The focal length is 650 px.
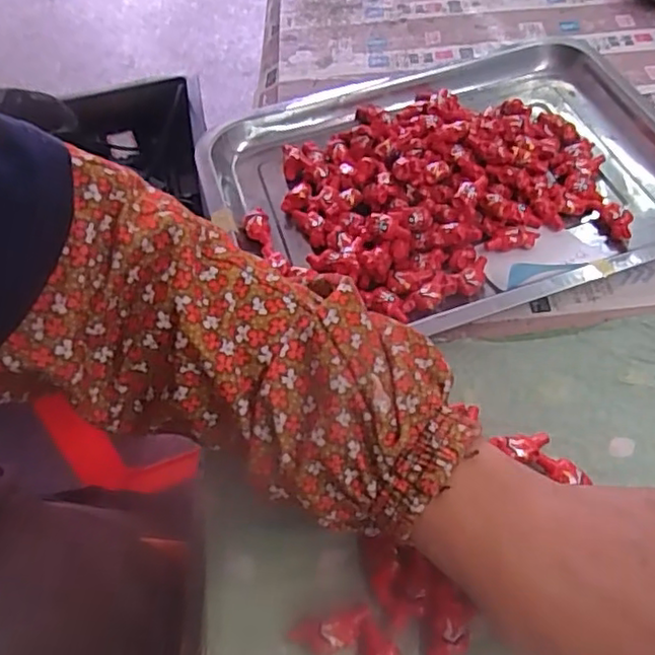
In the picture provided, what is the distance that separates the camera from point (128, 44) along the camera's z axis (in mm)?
2190

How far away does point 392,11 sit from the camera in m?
0.668

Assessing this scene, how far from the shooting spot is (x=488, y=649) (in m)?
0.313

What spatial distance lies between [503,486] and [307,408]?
0.292 feet

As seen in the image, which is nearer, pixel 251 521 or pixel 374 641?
pixel 374 641

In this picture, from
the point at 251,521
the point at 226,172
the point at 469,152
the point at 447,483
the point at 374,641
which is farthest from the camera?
the point at 226,172

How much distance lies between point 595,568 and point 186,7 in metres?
2.469

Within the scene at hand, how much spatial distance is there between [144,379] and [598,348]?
0.266 meters

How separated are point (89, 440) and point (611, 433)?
714mm

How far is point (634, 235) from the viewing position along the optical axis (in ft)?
1.432

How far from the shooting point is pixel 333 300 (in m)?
0.295

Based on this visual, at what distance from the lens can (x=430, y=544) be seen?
26.9cm

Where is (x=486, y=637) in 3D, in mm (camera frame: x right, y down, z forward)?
(78, 149, 316)

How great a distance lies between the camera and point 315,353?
0.928 ft

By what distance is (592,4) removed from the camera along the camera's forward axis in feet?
2.054

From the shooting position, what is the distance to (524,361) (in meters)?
0.396

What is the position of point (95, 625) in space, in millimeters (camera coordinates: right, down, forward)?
(-108, 141, 330)

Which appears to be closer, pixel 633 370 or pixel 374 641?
pixel 374 641

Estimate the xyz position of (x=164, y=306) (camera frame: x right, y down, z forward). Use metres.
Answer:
(-0.069, -0.010, 0.292)

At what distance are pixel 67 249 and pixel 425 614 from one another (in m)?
0.232

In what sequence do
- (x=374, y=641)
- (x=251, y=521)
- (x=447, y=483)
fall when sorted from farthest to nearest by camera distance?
(x=251, y=521)
(x=374, y=641)
(x=447, y=483)

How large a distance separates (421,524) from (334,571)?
9.4cm
